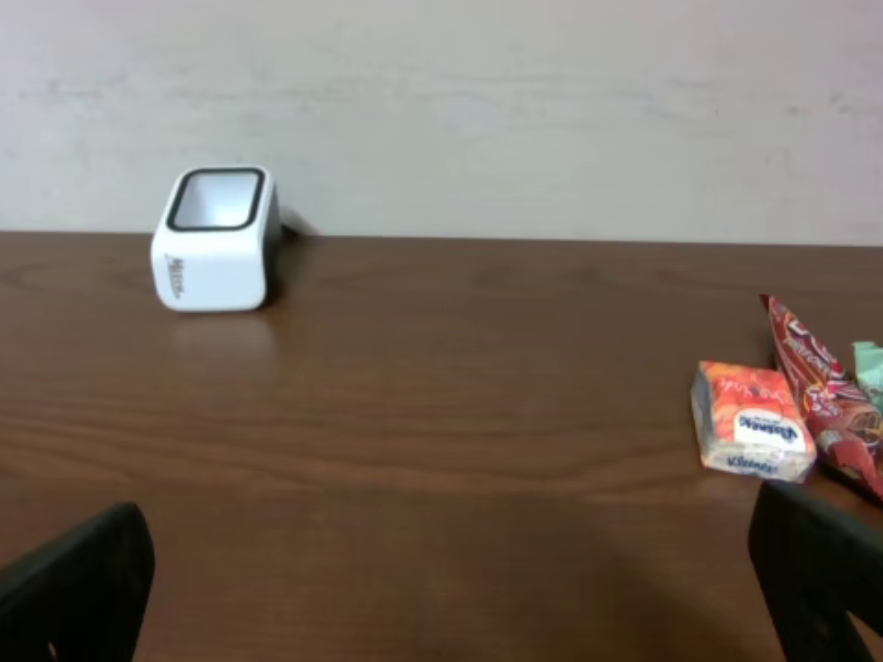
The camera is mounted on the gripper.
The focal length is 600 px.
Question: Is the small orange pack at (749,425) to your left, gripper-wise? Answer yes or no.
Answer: No

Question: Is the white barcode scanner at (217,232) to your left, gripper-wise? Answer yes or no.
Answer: Yes

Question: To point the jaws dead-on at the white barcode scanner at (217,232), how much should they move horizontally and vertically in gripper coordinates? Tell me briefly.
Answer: It's 17.4 cm left and 5.5 cm down.

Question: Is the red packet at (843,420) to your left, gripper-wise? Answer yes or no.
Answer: No

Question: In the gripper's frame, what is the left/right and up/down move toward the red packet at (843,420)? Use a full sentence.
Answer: It's 23.2 cm right and 11.8 cm down in the gripper's frame.

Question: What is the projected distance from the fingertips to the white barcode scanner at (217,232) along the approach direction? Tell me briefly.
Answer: The white barcode scanner at (217,232): 38.4 cm.

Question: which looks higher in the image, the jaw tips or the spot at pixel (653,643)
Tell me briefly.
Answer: The jaw tips are higher in the image.

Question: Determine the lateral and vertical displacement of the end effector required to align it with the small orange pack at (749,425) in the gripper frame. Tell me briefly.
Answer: The gripper should go 17.0 cm right and 11.2 cm down.

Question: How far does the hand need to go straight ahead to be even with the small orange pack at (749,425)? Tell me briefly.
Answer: About 20.3 cm, forward only.

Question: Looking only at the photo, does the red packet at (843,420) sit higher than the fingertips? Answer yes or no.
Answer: Yes.

